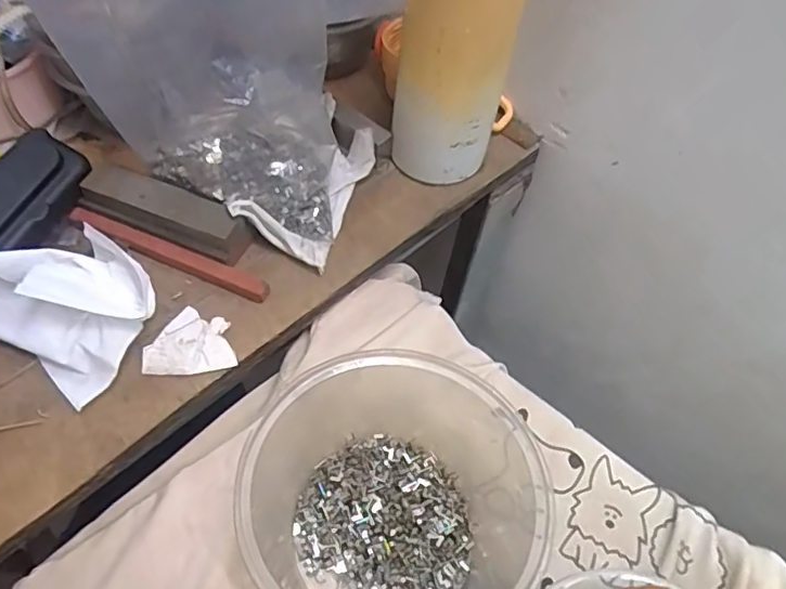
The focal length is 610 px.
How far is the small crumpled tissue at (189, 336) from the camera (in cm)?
36.5
